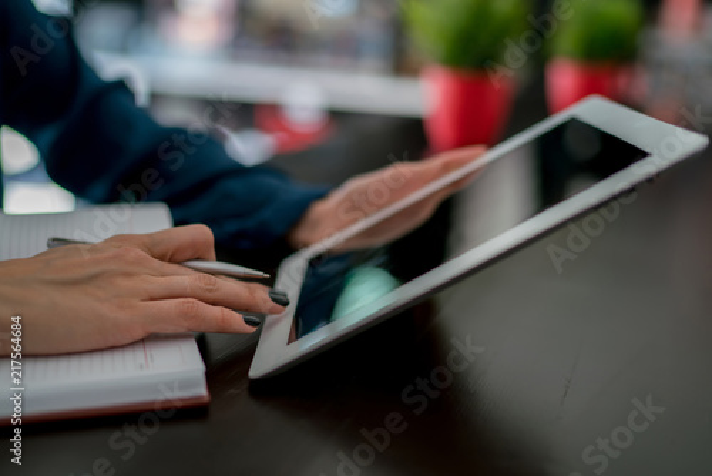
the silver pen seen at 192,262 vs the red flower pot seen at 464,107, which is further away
The red flower pot is farther.

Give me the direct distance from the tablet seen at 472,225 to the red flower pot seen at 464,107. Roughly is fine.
The distance is about 499 mm.

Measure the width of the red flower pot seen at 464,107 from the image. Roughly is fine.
Close to 79 mm.

